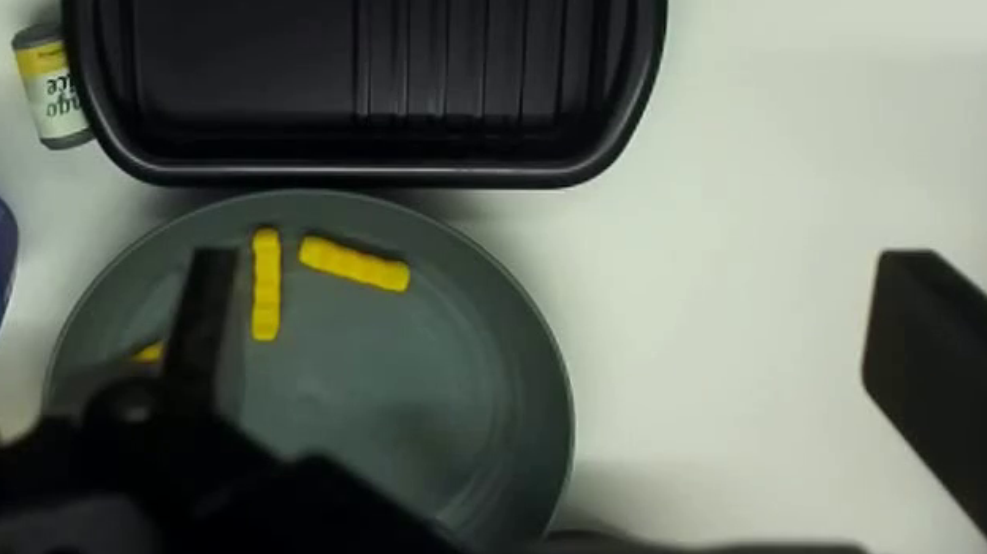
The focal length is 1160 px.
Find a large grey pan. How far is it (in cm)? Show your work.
Position in the image: (409, 383)
Edge pixels: (112, 264), (573, 424)
Size in pixels = sqrt((573 - 112)^2 + (424 - 264)^2) = 488 px
Actual size ≈ 22.9 cm
Depth = focal length * actual size / size in pixels = 1160 * 22.9 / 488 = 54.4 cm
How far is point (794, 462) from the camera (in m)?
0.59
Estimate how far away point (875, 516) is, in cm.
60.0
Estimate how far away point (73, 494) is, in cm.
11.2
